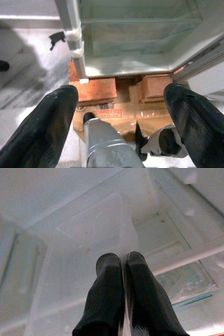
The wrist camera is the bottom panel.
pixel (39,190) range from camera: 0.270 metres
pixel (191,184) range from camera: 0.194 metres
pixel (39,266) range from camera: 0.351 metres
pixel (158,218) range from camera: 0.388 metres
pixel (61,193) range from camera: 0.282 metres
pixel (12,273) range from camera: 0.292 metres
